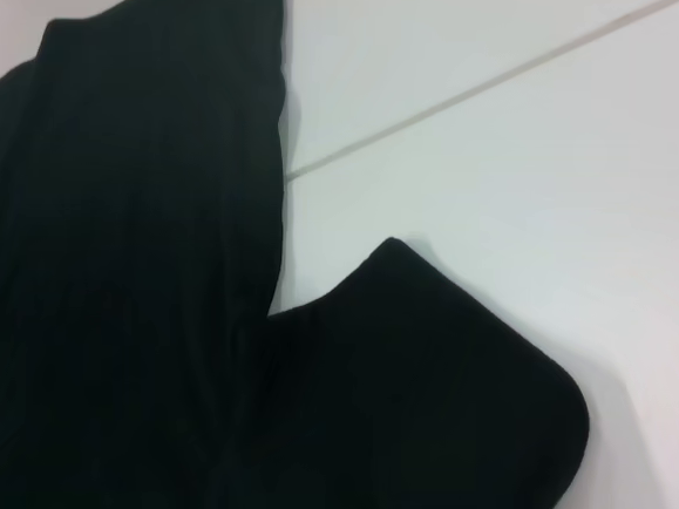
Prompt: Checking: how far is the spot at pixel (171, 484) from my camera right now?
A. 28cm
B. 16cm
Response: A

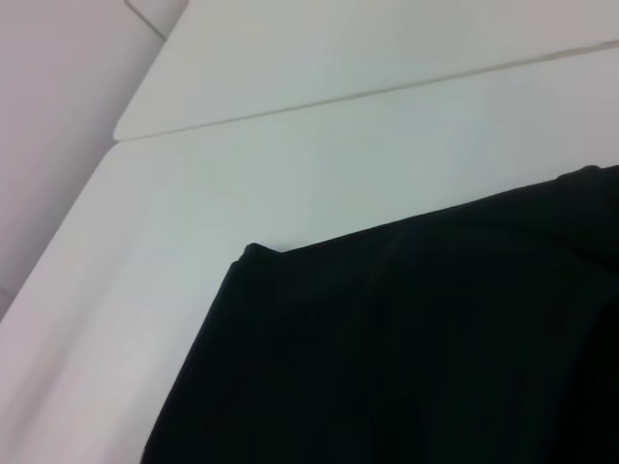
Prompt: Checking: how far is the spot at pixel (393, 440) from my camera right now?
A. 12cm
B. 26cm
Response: B

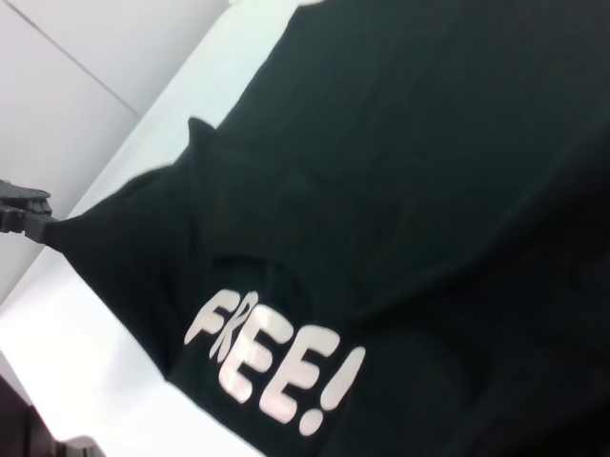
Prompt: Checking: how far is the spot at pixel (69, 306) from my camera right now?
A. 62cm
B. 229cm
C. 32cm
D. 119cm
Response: A

